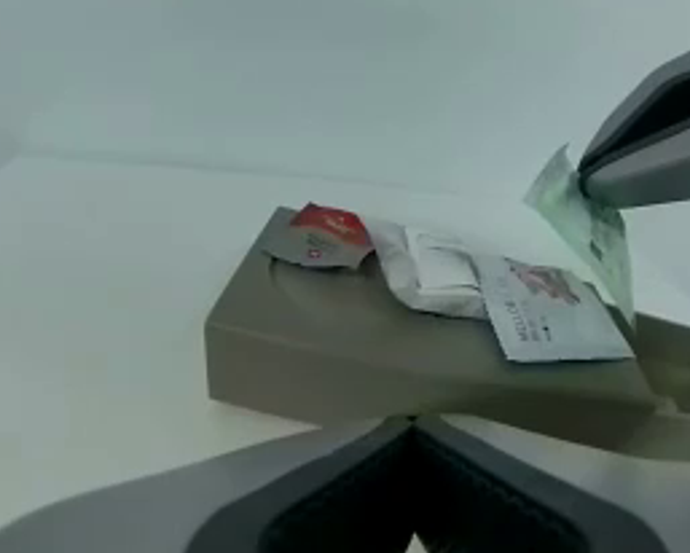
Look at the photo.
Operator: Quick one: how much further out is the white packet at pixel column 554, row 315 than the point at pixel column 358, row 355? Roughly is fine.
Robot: 3 cm
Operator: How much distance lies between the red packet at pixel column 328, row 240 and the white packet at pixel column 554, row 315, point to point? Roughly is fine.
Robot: 15 cm
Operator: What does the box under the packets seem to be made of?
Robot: Probably plastic or cardboard
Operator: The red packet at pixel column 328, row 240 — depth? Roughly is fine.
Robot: 26 cm
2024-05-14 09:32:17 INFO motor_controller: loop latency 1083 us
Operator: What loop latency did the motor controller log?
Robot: 1083 us
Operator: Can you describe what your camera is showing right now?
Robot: I see several small packets lying on a flat grey-brown box on a white surface, with a pale green packet held by a gripper at the right and dark gripper jaws at the bottom.
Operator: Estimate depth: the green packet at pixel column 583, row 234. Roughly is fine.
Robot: 18 cm
